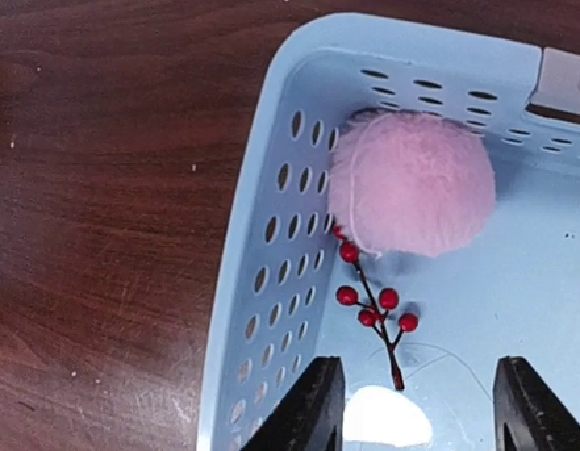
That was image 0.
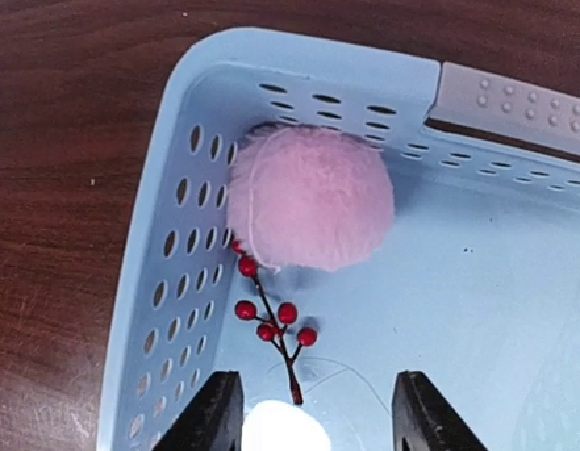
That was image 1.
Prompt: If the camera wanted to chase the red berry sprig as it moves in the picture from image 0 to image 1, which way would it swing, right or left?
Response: Left.

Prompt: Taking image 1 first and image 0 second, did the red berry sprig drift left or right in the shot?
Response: Right.

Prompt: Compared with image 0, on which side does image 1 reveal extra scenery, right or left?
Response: Right.

